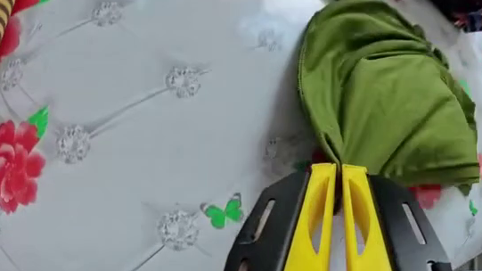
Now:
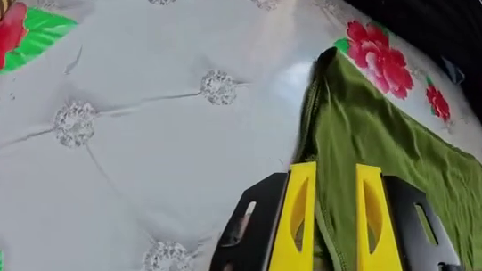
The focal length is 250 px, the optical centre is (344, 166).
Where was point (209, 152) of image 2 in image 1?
[202, 17]
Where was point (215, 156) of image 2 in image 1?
[206, 19]
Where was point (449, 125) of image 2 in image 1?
[401, 4]
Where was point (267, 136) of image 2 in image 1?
[242, 6]
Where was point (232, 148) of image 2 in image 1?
[217, 13]
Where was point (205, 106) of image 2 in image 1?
out of view
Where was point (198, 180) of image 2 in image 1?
[197, 33]
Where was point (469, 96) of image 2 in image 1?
out of view
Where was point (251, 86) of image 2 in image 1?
out of view
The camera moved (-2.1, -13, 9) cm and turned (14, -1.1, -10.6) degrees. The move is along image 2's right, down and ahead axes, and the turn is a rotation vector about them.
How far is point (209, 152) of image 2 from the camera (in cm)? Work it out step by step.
Same point in image 1: (202, 17)
Lens distortion: too large to triangulate
Depth by eye ~ 19.3 cm
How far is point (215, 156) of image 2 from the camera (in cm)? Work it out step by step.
Same point in image 1: (206, 19)
Lens distortion: too large to triangulate
Depth by eye ~ 19.5 cm
